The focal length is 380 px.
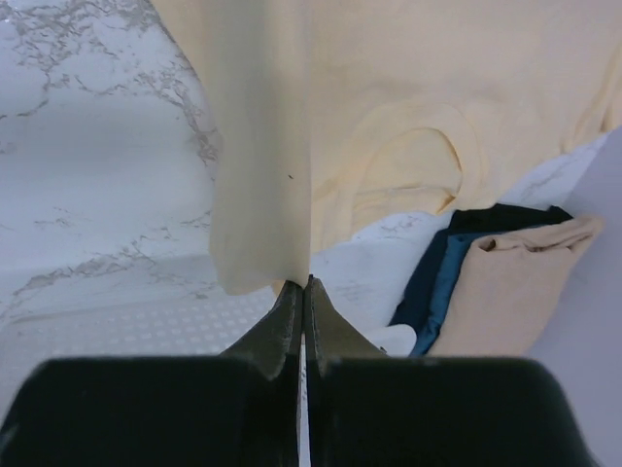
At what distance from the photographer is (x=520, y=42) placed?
337 mm

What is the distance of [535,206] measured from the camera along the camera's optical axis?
52.8 centimetres

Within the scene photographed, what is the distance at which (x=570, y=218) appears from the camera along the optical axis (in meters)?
0.536

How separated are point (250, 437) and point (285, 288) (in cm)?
9.1

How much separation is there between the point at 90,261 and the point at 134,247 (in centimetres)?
3.0

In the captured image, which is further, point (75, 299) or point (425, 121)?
point (425, 121)

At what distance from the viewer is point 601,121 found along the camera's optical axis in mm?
433

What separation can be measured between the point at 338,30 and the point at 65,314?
28.5 centimetres

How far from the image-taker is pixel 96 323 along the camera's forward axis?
11.01 inches

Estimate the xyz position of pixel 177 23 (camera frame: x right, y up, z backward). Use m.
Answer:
(-0.074, 0.118, -0.211)

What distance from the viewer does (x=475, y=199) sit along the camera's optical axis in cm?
41.2

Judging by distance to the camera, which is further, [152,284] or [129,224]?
[152,284]

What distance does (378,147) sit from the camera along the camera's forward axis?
13.02 inches

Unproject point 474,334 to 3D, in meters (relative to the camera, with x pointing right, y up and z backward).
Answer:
(0.217, -0.130, -0.494)

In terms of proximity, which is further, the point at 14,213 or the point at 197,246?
the point at 197,246

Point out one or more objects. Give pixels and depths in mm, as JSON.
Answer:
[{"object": "tan shirt", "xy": [505, 293], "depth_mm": 472}]

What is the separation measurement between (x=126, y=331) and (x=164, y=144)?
0.461ft

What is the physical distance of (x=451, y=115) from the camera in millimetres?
348
